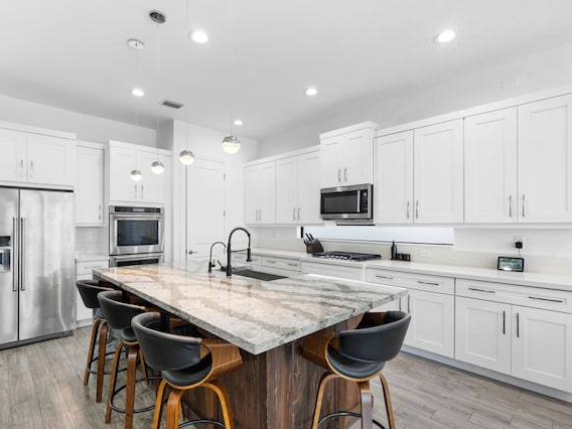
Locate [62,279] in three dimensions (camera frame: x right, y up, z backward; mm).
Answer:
(-2678, -779, -3751)

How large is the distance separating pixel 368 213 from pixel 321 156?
107cm

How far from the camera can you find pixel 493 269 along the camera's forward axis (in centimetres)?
316

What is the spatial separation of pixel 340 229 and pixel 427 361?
2.07 m

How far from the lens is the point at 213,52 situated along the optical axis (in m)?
2.93

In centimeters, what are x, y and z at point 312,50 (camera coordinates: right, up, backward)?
(24, 150, -292)

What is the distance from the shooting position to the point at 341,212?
13.3ft

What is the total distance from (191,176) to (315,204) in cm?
204

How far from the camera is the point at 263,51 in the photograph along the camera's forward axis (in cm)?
293

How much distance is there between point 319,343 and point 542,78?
10.6 ft

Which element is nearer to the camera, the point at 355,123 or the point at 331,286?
the point at 331,286

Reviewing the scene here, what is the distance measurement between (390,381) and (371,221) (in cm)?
176

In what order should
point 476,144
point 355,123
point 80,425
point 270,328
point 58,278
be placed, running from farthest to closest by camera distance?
1. point 355,123
2. point 58,278
3. point 476,144
4. point 80,425
5. point 270,328

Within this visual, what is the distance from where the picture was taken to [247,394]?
5.34 feet

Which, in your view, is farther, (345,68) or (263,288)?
(345,68)

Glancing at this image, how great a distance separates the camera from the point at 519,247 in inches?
120

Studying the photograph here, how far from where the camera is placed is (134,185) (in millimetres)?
4483

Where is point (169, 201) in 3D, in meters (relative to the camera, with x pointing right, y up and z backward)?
(-1.79, 0.19, -4.85)

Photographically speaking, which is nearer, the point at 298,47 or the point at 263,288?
the point at 263,288

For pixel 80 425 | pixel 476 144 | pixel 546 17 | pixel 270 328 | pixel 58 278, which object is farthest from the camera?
pixel 58 278

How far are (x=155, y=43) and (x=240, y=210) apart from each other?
337 cm

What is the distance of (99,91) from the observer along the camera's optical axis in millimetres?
3737

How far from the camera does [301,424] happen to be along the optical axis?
5.54ft
